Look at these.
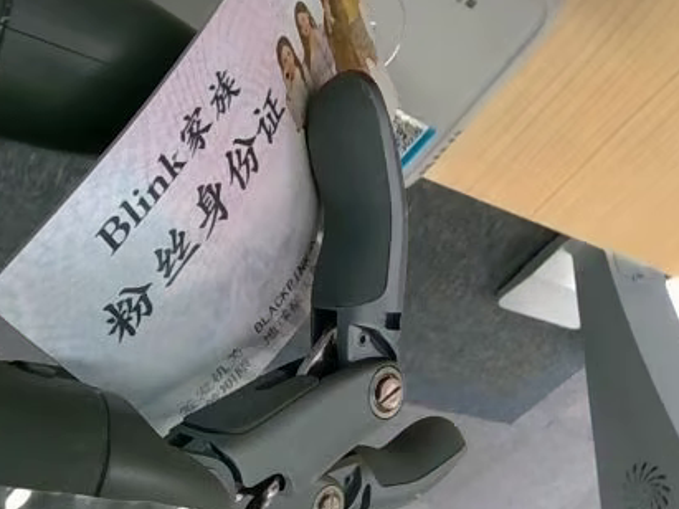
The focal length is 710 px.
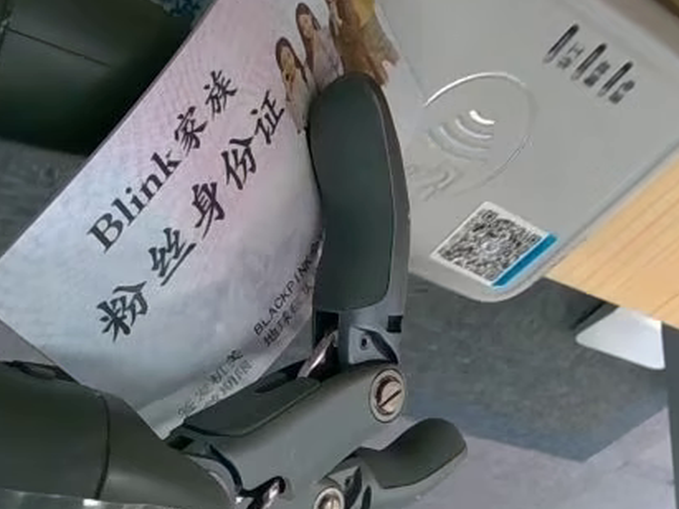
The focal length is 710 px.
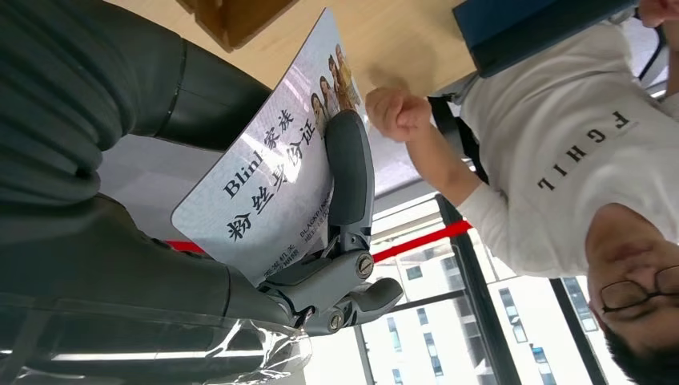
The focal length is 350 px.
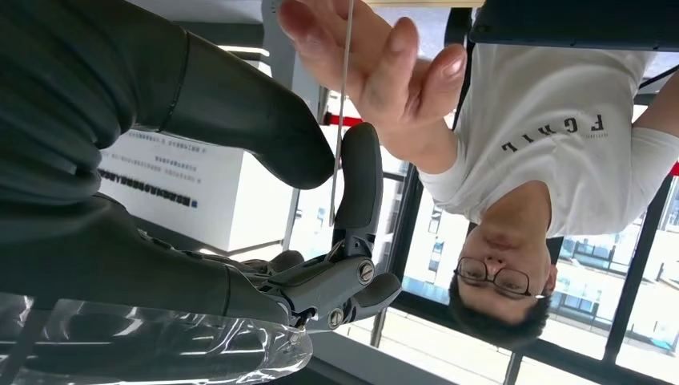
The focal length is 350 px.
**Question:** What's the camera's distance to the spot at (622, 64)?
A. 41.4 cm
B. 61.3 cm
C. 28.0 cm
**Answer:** B

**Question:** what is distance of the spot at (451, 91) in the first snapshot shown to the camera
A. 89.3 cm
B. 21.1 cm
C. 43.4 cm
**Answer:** B

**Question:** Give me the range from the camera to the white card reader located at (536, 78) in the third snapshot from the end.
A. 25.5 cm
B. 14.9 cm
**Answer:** B

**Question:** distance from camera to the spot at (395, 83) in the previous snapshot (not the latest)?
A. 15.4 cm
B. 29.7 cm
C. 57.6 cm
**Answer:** C

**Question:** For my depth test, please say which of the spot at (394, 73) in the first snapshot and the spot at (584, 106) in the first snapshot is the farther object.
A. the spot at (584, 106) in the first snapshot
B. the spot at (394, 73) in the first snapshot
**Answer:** A

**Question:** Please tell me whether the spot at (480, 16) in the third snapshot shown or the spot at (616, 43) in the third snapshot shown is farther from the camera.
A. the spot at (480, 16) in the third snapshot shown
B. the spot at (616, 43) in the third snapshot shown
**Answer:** B

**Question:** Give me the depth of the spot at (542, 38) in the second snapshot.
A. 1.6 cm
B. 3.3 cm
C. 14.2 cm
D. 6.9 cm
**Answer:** C

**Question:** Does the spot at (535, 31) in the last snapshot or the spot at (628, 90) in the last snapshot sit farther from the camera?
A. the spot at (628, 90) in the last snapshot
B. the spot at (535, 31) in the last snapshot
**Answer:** A

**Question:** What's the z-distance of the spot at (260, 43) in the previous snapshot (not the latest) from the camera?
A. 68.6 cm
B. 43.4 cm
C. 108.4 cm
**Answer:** B

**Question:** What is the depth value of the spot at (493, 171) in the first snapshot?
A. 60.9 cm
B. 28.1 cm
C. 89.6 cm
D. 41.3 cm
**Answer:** B

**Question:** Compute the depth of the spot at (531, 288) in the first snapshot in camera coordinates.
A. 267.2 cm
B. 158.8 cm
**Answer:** B

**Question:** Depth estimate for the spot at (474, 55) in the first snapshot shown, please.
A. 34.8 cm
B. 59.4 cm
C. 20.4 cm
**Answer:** C

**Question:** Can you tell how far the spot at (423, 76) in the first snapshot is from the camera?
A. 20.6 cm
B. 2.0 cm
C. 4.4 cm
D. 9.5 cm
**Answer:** A

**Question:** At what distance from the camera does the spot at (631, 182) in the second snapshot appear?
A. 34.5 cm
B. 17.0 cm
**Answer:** B

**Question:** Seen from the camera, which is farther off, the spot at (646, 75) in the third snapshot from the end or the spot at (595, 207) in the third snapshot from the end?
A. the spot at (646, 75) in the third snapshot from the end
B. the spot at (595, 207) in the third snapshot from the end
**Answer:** B

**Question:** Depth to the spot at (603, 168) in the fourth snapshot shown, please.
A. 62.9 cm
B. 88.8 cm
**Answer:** A

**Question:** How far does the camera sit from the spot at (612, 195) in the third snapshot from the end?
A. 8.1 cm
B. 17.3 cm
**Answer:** B

